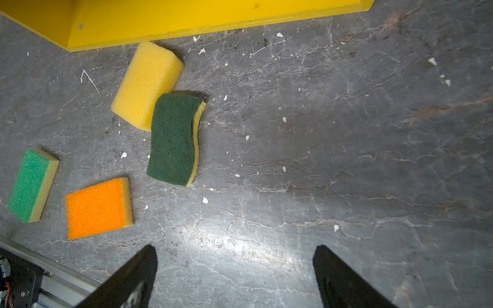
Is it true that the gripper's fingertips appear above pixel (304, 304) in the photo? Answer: yes
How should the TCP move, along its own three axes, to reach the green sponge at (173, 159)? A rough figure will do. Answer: 8 cm to the left / 2 cm down / 14 cm forward
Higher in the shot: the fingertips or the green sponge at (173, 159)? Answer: the green sponge at (173, 159)
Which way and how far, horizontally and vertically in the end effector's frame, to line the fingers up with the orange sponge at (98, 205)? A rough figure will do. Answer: 20 cm to the left / 10 cm down
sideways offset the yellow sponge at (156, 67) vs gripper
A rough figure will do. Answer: 11 cm to the left
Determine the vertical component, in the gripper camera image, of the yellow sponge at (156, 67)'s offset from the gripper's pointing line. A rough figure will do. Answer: 8 cm up
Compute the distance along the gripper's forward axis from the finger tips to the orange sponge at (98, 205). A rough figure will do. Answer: 14 cm
